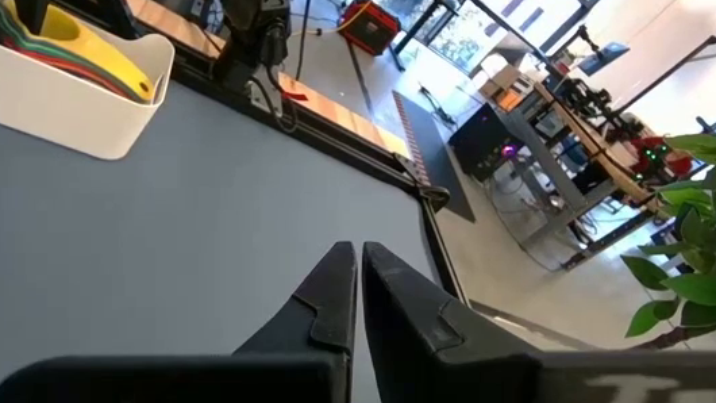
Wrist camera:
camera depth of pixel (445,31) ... 15.3 feet.
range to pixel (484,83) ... 15.0 feet.
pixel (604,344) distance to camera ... 10.5 feet.
